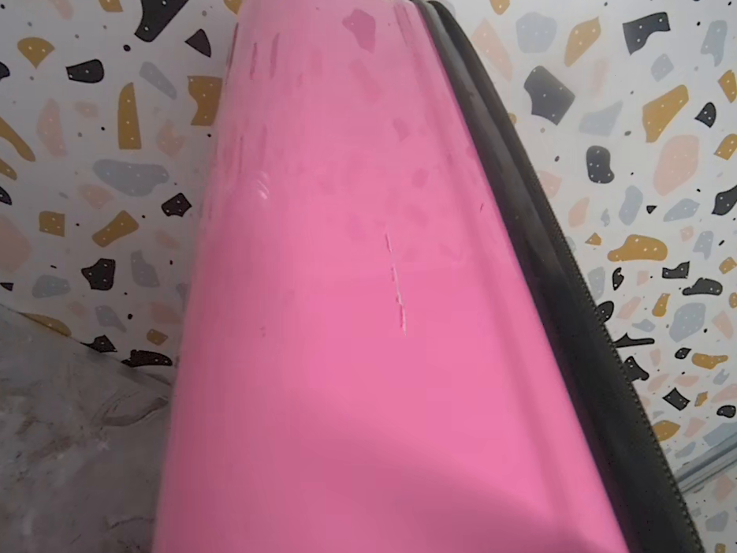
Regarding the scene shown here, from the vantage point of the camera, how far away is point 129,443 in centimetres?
55.2

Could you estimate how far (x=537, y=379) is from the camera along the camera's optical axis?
0.126m

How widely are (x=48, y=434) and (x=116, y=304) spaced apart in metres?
0.141

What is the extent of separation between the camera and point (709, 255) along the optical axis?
63.4 cm

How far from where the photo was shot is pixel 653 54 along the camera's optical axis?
503mm

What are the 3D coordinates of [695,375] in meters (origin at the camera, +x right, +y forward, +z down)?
(0.477, 0.739, 0.137)

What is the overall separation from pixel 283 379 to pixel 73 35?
44.6 centimetres

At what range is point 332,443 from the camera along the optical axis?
0.106 meters

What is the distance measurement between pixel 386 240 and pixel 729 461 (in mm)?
939

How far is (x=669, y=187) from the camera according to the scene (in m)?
0.579

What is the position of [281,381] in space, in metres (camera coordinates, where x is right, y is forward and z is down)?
(-0.018, 0.114, 0.022)

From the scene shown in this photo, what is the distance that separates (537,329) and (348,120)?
98mm

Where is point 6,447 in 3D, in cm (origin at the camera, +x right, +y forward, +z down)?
(-31.9, 47.3, 14.3)

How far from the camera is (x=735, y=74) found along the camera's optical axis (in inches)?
20.49

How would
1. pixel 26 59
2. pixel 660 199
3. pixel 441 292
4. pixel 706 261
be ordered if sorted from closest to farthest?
pixel 441 292, pixel 26 59, pixel 660 199, pixel 706 261

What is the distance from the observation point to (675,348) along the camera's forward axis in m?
0.708

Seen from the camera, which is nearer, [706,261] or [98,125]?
[98,125]

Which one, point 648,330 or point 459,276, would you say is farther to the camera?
point 648,330

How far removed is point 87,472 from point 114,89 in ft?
1.076

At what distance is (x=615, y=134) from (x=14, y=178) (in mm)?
575

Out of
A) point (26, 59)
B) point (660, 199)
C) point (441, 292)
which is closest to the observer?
point (441, 292)

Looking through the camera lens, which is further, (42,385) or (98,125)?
(42,385)

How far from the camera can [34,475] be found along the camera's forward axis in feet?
1.550
